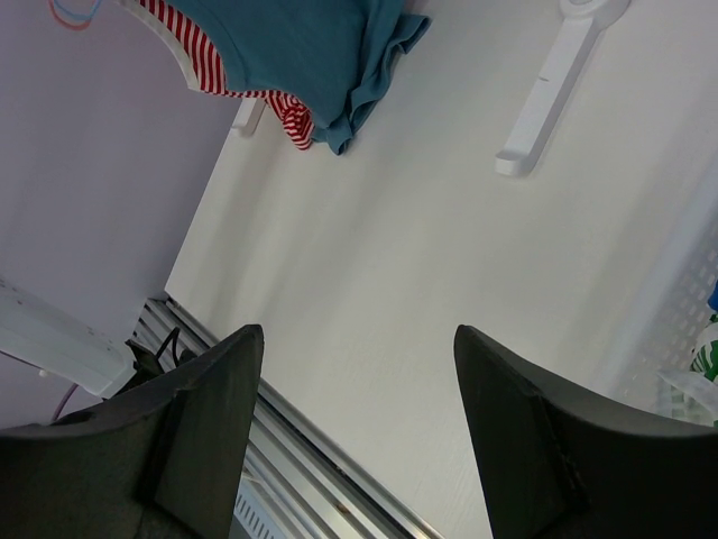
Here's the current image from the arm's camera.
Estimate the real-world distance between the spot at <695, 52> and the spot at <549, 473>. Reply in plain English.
About 42.5 centimetres.
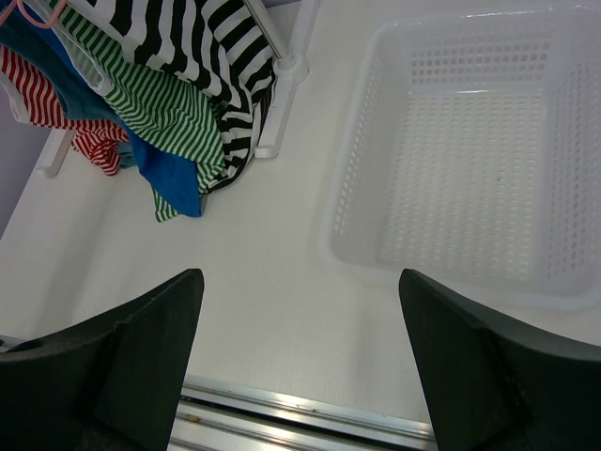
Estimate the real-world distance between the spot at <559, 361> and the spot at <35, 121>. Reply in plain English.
About 69.3 centimetres.
